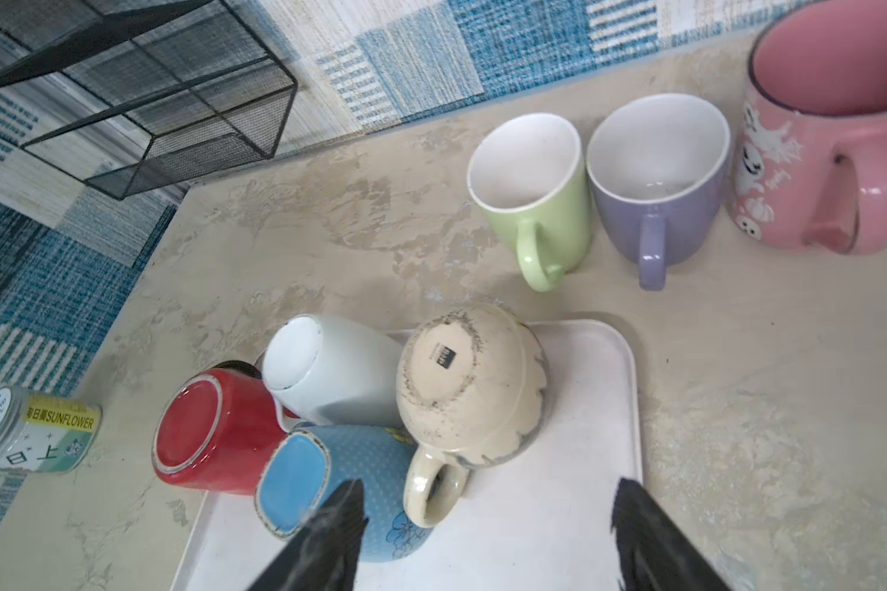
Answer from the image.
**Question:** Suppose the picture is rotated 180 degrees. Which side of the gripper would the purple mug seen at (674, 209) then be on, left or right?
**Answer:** left

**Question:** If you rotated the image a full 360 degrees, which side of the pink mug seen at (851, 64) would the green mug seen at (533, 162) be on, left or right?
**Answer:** left

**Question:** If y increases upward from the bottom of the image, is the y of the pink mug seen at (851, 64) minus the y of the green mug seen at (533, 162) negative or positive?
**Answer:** positive

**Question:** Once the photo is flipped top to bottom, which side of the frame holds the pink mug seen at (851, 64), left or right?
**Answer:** right

